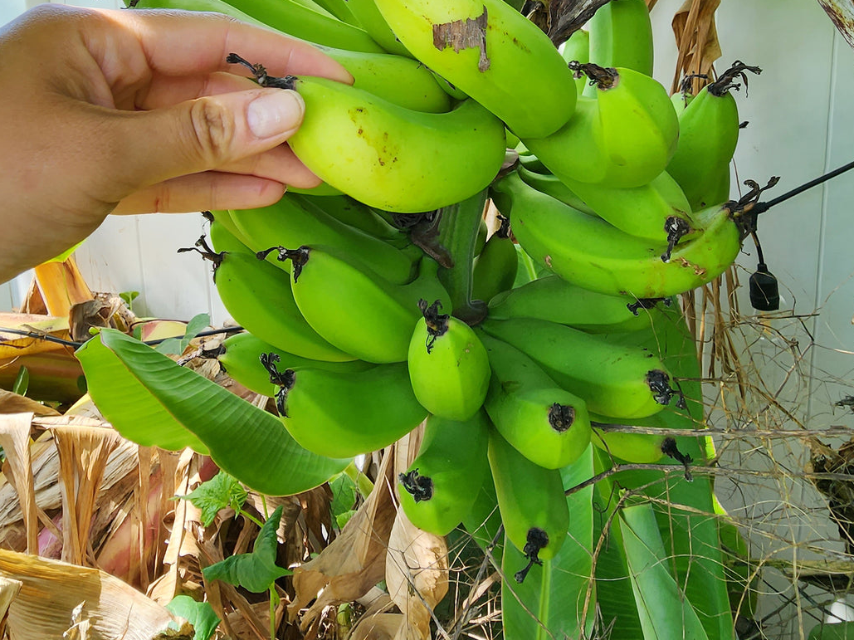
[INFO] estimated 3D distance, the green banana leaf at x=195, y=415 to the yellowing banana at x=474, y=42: 19 centimetres.
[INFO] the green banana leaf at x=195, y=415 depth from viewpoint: 36 centimetres.
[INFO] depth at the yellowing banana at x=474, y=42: 25 centimetres.
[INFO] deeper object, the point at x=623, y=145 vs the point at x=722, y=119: The point at x=722, y=119.
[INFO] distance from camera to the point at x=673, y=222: 28 centimetres.
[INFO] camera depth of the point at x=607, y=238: 31 centimetres.
